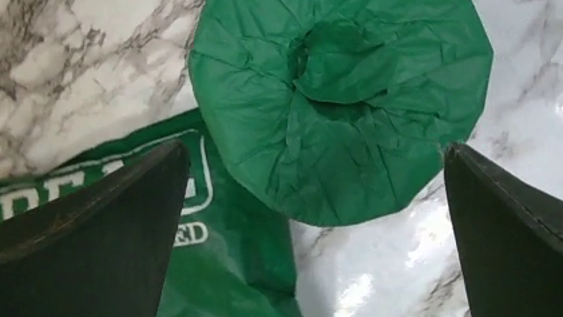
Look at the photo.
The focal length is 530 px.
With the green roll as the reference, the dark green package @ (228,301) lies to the left in the picture.
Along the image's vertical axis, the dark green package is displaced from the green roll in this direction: down.
